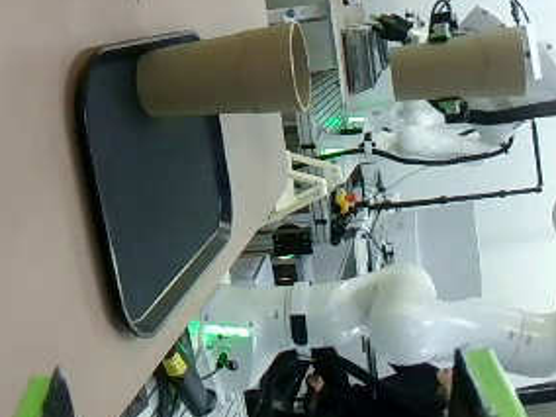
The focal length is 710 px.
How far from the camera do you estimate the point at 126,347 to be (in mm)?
616

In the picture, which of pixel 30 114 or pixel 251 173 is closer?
pixel 30 114

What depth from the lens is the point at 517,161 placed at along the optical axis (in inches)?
119.65

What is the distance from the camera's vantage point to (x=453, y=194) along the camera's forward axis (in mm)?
3125

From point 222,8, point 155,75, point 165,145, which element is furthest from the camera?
point 222,8

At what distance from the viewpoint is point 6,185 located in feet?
1.502

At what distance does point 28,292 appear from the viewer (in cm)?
47.6

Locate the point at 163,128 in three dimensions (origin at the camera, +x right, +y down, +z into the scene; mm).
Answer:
(-119, -82, 728)

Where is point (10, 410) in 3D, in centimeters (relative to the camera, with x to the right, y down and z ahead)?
(-17.5, 13.7, 43.9)

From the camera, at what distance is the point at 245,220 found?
3.322 feet

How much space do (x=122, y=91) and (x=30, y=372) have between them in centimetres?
28.2

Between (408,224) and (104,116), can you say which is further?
(408,224)

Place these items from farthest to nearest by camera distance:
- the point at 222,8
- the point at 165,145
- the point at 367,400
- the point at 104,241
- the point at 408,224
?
the point at 367,400, the point at 408,224, the point at 222,8, the point at 165,145, the point at 104,241

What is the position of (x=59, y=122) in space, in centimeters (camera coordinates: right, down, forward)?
(-16.9, -6.4, 53.1)

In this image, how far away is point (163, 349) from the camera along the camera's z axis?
69.3 cm

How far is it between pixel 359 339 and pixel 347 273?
1.551m

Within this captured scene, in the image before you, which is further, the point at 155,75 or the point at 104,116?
the point at 155,75

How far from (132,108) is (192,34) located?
7.11 inches

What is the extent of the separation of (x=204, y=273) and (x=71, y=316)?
272 mm

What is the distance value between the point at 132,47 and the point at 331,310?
2.113 ft

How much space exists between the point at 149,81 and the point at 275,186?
54.2 cm

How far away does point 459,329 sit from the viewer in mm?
1090

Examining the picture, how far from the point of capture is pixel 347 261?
109.29 inches
